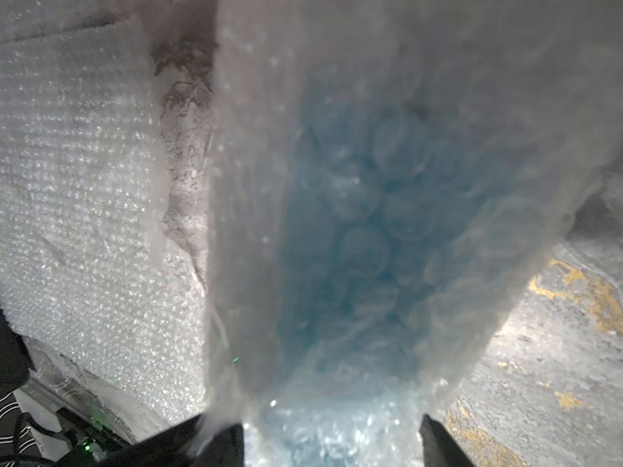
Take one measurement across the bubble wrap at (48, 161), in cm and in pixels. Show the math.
Real span ≈ 29.0 cm
Edges: (26, 40), (87, 368)
Apparent span = √((87 − 26)² + (368 − 40)²) = 334 px
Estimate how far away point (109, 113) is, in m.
0.21
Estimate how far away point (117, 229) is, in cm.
24.8
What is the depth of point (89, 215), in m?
0.26
